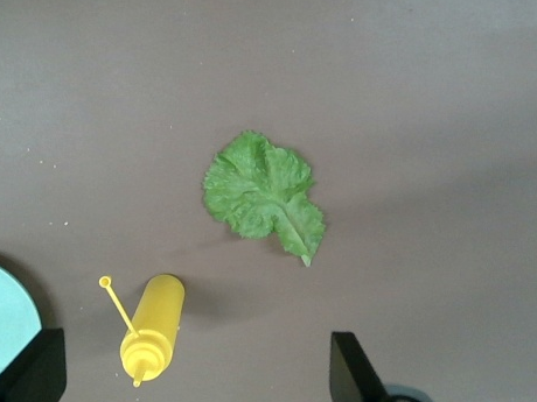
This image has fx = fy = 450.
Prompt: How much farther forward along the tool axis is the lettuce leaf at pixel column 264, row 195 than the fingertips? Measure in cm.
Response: About 35.2 cm.

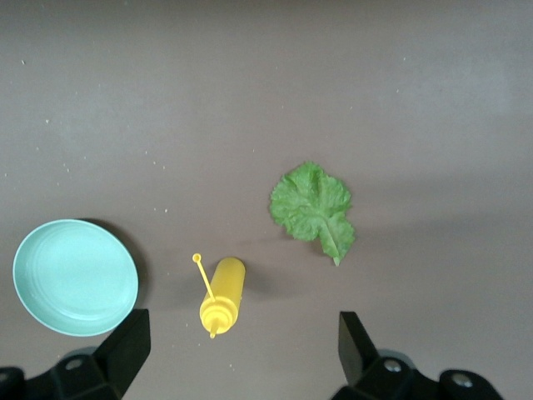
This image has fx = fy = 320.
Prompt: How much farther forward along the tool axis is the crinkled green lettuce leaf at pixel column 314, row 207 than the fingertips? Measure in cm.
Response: About 34.0 cm.

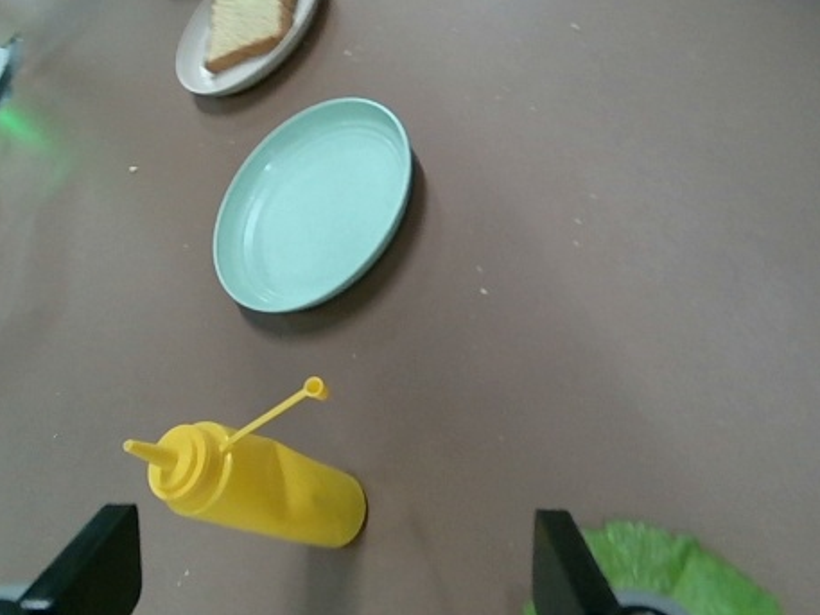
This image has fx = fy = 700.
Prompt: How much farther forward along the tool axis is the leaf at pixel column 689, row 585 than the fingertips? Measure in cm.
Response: About 14.9 cm.

